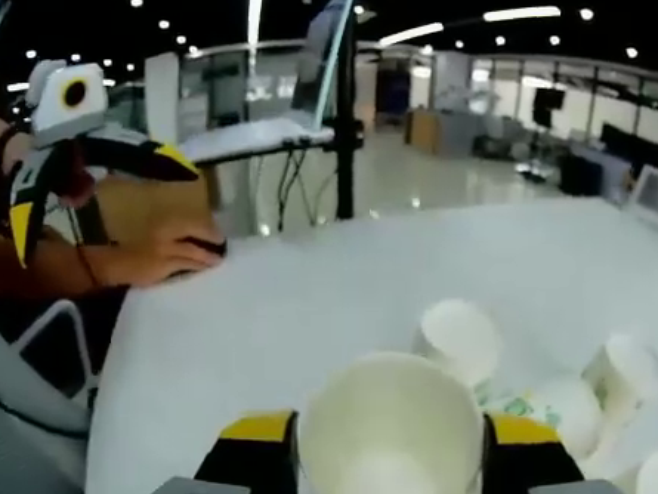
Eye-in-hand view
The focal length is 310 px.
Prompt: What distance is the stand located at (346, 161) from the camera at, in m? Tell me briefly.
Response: The distance between the lens and the stand located at (346, 161) is 0.635 m.

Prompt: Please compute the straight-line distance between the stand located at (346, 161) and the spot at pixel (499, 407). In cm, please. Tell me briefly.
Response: Going straight from the stand located at (346, 161) to the spot at pixel (499, 407) covers 56.3 cm.

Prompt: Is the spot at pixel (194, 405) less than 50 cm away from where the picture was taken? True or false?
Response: true

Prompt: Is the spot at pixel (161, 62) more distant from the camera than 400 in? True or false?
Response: false

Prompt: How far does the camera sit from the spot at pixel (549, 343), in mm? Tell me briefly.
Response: The spot at pixel (549, 343) sits 247 mm from the camera.

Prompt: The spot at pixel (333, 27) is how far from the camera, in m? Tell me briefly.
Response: Measured from the camera, the spot at pixel (333, 27) is 0.391 m away.

